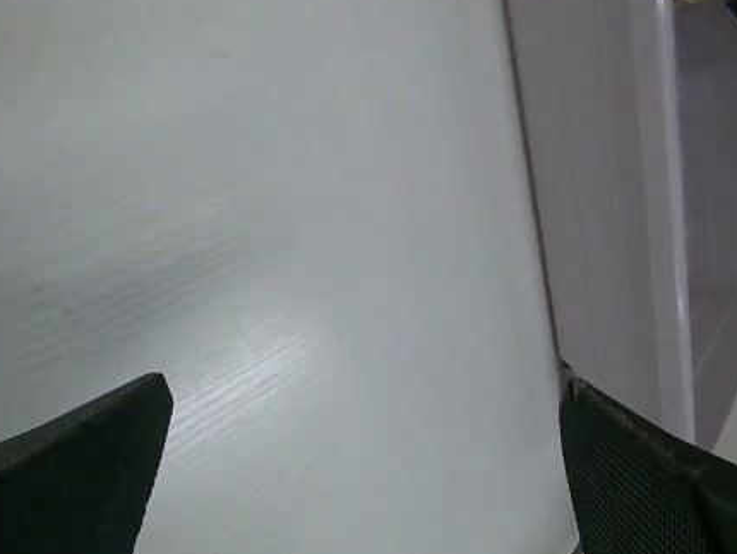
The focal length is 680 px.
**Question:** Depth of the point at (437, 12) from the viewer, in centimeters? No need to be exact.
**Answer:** About 40 centimeters

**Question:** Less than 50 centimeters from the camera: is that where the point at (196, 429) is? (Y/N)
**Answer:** Y

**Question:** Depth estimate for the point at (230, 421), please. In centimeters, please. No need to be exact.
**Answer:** About 29 centimeters

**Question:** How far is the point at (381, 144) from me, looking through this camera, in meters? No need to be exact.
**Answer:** About 0.36 meters

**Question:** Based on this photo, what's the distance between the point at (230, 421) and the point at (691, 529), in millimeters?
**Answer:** About 238 millimeters

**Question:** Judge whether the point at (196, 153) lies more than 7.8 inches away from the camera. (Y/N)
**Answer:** Y

